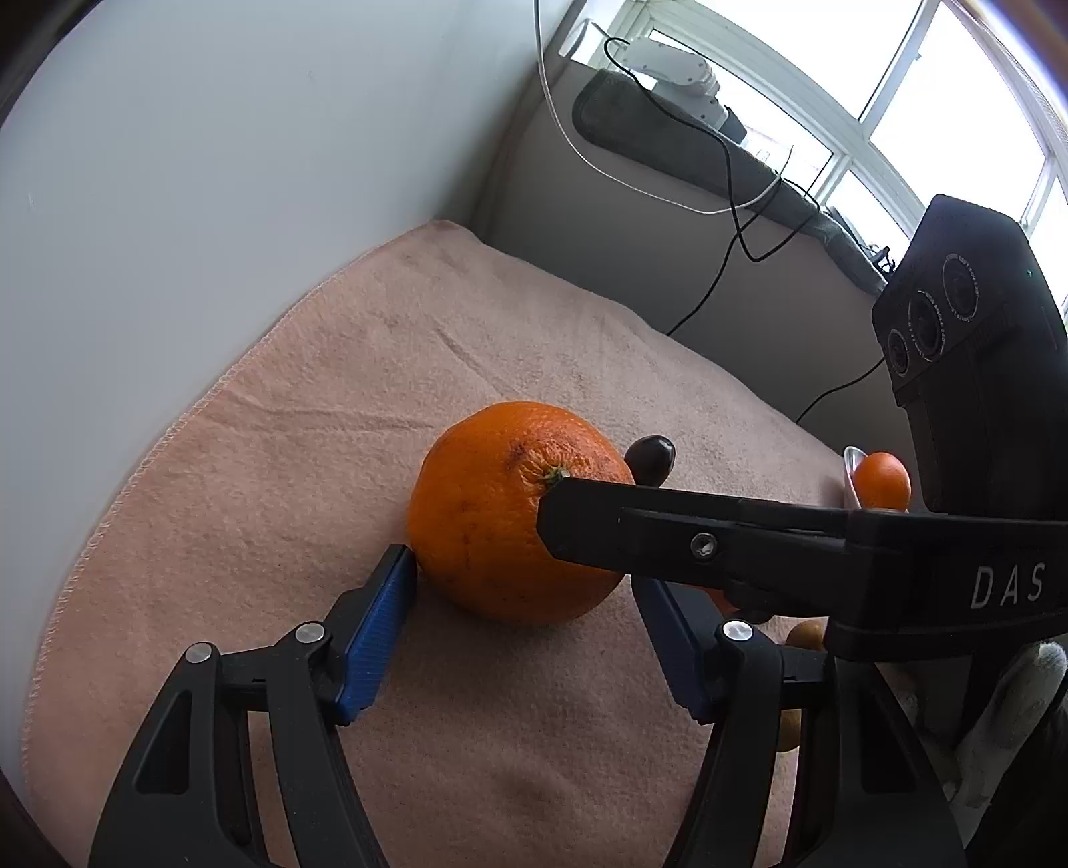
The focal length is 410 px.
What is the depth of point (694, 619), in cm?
7.8
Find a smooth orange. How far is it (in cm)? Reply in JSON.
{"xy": [876, 477], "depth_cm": 25.5}
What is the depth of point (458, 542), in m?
0.103
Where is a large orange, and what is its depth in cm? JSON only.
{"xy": [487, 471], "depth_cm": 10.6}
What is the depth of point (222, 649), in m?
0.080
